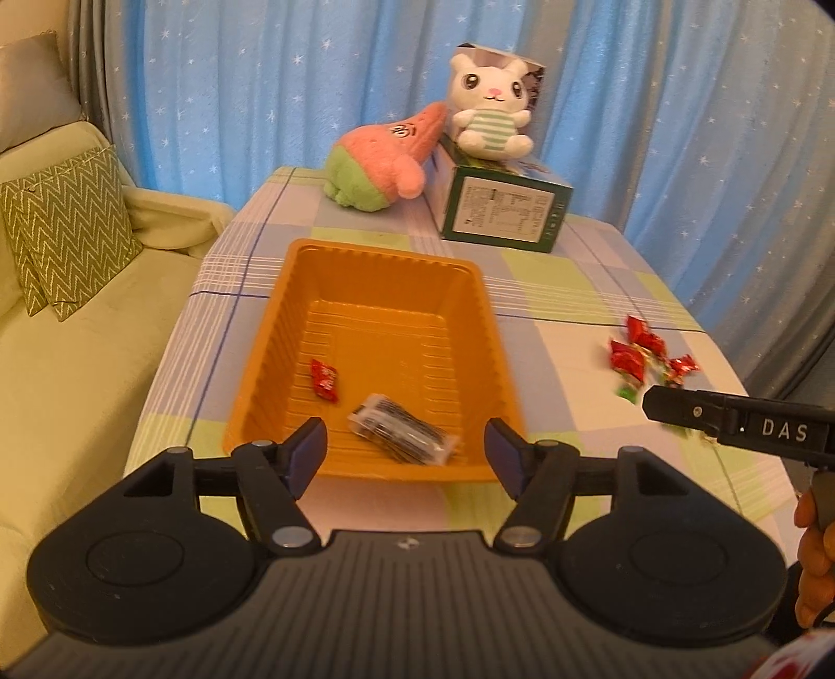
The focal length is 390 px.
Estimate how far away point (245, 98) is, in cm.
87.6
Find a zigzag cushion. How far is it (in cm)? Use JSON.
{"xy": [94, 236], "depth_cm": 80.1}
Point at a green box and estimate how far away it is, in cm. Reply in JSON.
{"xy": [505, 203], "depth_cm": 58.0}
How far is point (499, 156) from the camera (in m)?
0.55
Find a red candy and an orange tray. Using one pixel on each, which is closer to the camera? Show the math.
Red candy: pixel (323, 375), depth ≈ 34.8 cm
Orange tray: pixel (404, 326), depth ≈ 44.4 cm
Compare the depths: 34.8 < 44.4
Closer to the camera: red candy
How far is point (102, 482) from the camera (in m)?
0.58
